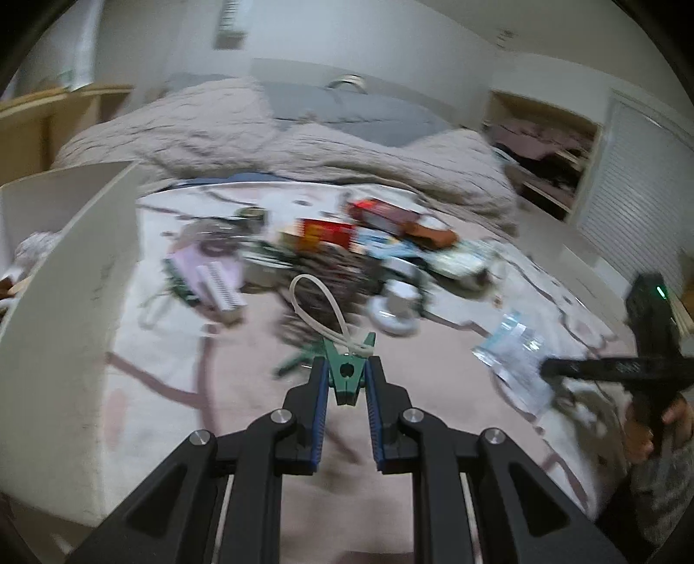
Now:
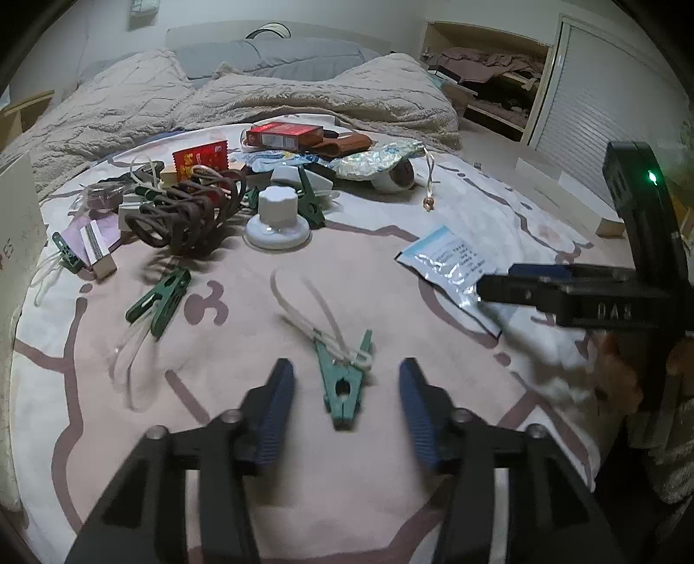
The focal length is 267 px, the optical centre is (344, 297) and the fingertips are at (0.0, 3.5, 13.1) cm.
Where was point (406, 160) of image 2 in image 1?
[486, 264]
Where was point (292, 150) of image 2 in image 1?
[391, 234]
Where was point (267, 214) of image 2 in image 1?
[395, 306]
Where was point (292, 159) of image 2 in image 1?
[399, 249]
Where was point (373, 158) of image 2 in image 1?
[462, 261]
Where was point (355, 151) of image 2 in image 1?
[445, 246]
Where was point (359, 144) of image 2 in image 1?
[449, 240]
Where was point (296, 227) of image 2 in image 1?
[410, 318]
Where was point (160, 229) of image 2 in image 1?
[316, 304]
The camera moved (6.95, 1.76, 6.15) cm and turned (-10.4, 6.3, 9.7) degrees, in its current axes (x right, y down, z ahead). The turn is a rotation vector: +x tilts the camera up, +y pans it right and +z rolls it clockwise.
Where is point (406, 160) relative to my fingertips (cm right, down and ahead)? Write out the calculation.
Same point in image 1: (486, 264)
Lens distortion: too large to triangulate
Estimated depth ≈ 25.7 cm
Right of the camera ≈ 6.8 cm
Down from the camera ≈ -14.9 cm
From the fingertips = (right, down, depth) − fingertips = (6.8, -14.9, 25.7) − (0.0, 3.5, 13.1) = (6.8, -18.4, 12.6) cm
If I closed now, would that point be between the fingertips? no
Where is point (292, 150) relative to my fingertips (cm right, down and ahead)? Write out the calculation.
Same point in image 1: (391, 234)
Lens distortion: too large to triangulate
Estimated depth ≈ 27.9 cm
Right of the camera ≈ -6.2 cm
Down from the camera ≈ -17.5 cm
From the fingertips = (right, down, depth) − fingertips = (-6.2, -17.5, 27.9) − (0.0, 3.5, 13.1) = (-6.2, -21.0, 14.8) cm
If I closed now, would that point be between the fingertips? no
